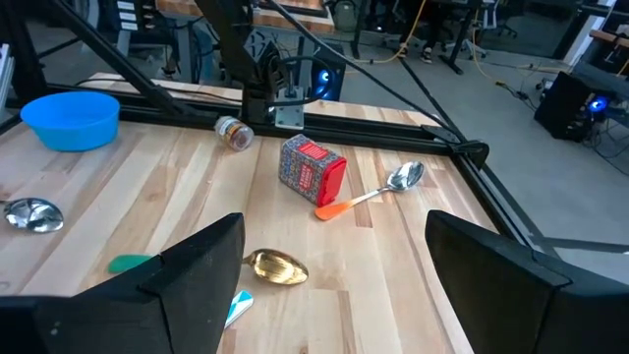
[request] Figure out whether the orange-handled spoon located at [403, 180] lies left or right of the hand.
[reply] right
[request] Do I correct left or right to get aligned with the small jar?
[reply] left
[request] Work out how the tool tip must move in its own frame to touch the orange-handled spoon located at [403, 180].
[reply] 12.4 cm to the right, 12.0 cm down and 35.4 cm forward
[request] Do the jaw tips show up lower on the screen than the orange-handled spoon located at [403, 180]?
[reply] yes
